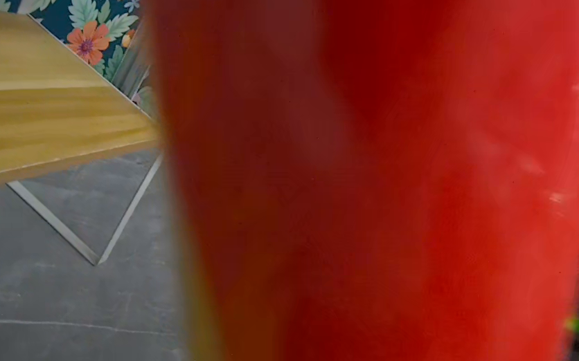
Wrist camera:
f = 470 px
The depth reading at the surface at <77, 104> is 17 inches.
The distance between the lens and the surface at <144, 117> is 19 inches.
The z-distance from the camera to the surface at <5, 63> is 16 inches.
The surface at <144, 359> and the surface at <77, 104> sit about 9 inches from each other.
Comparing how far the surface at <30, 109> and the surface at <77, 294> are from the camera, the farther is the surface at <77, 294>.
